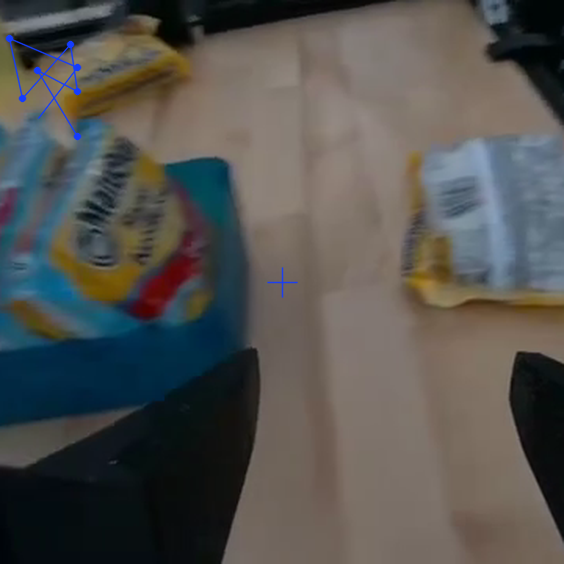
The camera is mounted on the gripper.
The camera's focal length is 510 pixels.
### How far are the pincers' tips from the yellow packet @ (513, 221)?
It's 19 centimetres.

